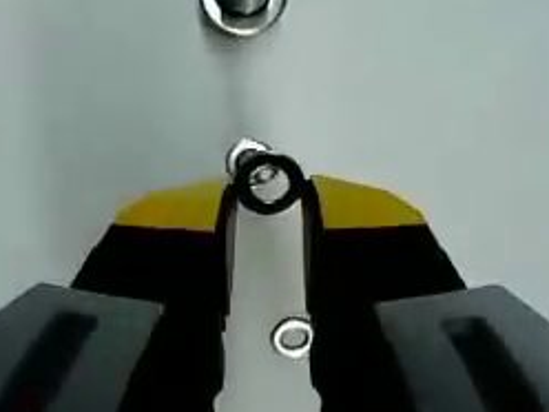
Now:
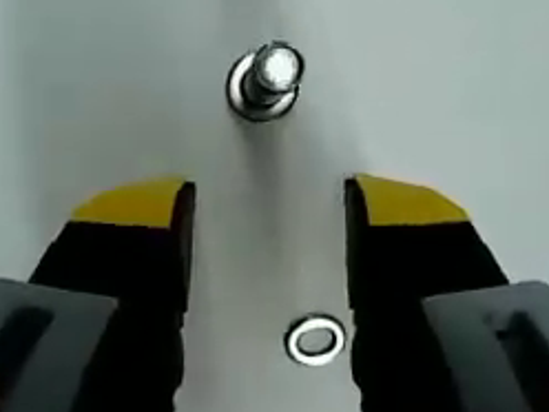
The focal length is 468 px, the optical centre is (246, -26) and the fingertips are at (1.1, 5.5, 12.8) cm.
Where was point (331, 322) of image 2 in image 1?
[304, 321]
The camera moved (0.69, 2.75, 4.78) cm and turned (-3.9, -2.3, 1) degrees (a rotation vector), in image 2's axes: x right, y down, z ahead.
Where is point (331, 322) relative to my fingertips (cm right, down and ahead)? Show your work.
In image 1: (304, 321)
Lens distortion: too large to triangulate
Estimated depth ≈ 10.6 cm
Right of the camera ≈ 2.5 cm
Down from the camera ≈ 10.0 cm
Offset = (right, down, depth) - fingertips = (2.5, 10.0, 10.6) - (1.1, 5.5, 12.8) = (1.4, 4.5, -2.2) cm
Between the fingers? no
